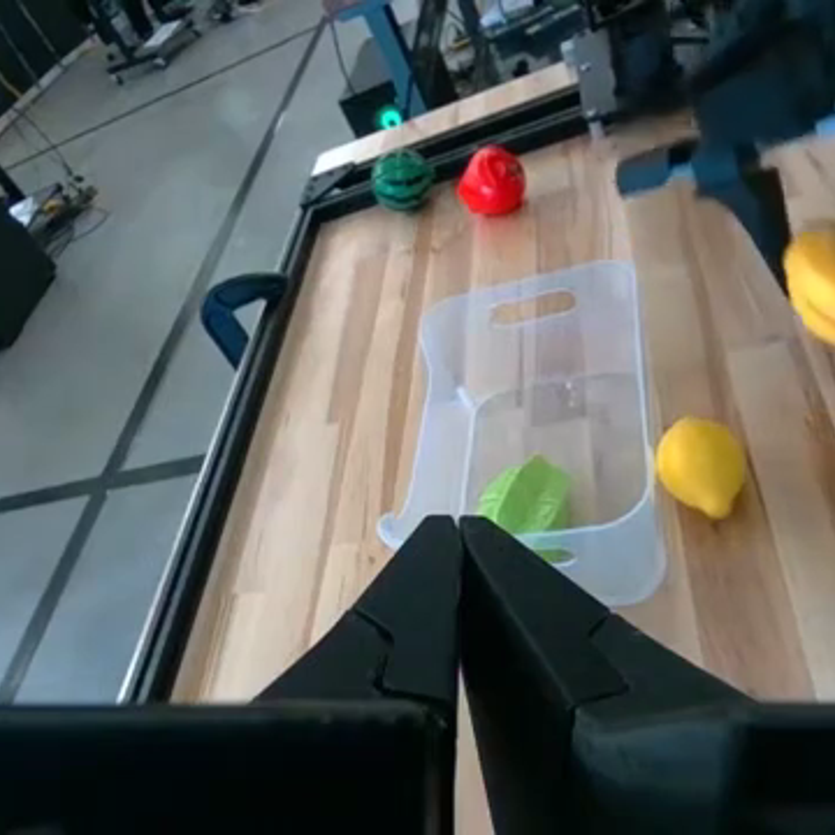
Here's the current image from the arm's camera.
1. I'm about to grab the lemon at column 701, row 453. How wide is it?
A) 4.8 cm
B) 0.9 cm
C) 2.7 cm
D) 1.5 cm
A)
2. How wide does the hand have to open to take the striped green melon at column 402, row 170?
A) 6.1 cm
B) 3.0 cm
A)
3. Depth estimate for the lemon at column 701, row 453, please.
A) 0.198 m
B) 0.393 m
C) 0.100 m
B)
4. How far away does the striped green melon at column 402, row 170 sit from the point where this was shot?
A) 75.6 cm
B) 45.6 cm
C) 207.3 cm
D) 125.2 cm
A)
